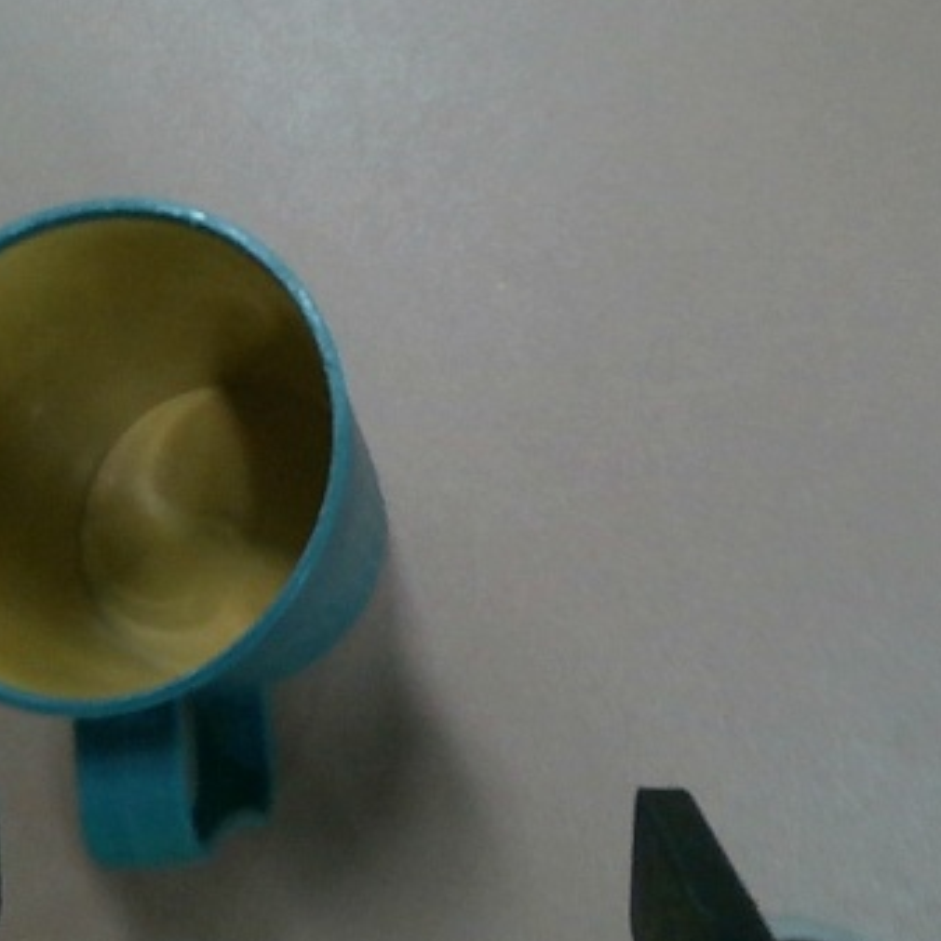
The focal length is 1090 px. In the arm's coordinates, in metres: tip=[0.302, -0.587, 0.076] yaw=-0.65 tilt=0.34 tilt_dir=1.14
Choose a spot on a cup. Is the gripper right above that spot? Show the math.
Cup: pixel (118, 506)
Spot straight below the gripper: (371, 801)
Offset right in the image ≈ -0.059 m
Offset up in the image ≈ 0.068 m
Image right, in the arm's axes = (cos(yaw), sin(yaw)) = (cos(-0.65), sin(-0.65)) = (0.796, -0.605)
Image up, in the arm's axes = (-sin(yaw), cos(yaw)) = (0.605, 0.796)
Move = offset right * image right + offset up * image up = -0.059 * (0.796, -0.605) + 0.068 * (0.605, 0.796) = (-0.006, 0.090) m
New position = tip + move = (0.302, -0.587) + (-0.006, 0.090) = (0.296, -0.497) m
Length of the move = sqrt((-0.006)^2 + 0.090^2) = 0.090 m
Lined up (within 0.02 m)? 0.090 >= 0.02, so no
